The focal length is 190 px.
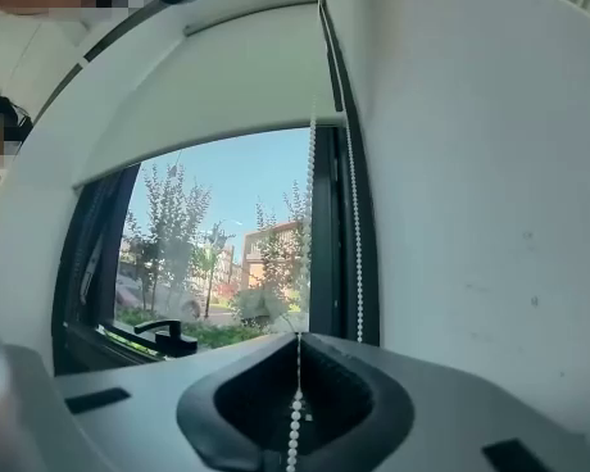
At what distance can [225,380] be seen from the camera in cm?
5.8

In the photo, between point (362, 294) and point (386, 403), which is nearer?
point (386, 403)

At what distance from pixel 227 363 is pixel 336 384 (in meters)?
0.05

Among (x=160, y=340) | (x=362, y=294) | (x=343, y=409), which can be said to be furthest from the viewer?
(x=160, y=340)

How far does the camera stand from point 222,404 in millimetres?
53

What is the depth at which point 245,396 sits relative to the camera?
0.207 feet

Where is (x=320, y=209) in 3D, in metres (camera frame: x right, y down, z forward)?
(0.037, -0.039, 0.283)

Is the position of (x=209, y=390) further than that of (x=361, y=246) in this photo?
No

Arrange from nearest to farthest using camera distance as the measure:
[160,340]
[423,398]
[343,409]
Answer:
[423,398] < [343,409] < [160,340]

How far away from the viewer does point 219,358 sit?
0.07 m

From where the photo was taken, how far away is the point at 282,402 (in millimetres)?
82

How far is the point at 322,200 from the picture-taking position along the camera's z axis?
287 mm

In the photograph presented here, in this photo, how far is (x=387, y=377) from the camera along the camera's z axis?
59 mm

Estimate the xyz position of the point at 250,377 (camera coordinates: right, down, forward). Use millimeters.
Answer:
(-18, 57, 67)

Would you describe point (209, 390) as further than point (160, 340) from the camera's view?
No

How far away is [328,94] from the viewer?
29.9 cm

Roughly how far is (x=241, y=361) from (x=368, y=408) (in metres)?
0.05

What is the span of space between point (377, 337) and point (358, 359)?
0.449 feet

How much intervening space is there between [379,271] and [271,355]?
16.4 centimetres

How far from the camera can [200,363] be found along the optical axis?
0.07 meters

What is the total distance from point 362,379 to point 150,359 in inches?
15.83

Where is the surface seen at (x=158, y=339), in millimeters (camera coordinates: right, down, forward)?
(-319, 238, 366)

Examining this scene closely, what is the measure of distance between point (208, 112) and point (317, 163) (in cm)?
24.8
